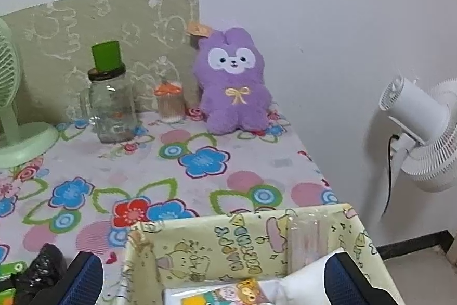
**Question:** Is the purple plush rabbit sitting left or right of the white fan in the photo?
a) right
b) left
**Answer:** b

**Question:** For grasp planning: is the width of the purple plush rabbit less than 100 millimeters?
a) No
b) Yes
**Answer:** a

